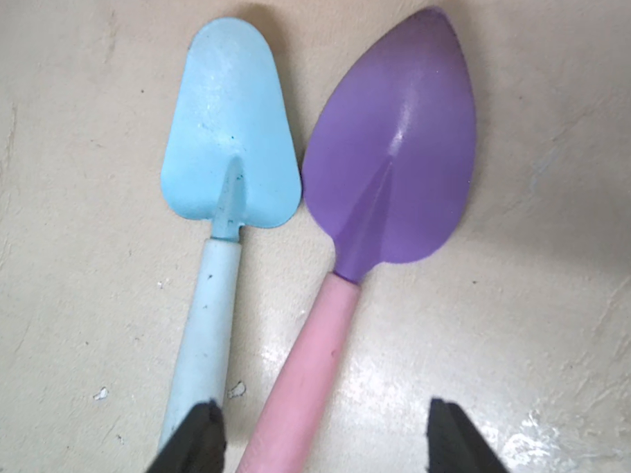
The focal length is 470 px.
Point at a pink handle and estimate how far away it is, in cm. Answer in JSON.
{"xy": [272, 462], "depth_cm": 19.1}
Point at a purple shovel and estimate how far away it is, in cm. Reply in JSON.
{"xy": [388, 165], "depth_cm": 21.0}
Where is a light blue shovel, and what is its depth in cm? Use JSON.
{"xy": [230, 179], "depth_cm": 23.1}
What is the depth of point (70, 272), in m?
0.263
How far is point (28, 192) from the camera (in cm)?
27.3
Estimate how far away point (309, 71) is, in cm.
22.8
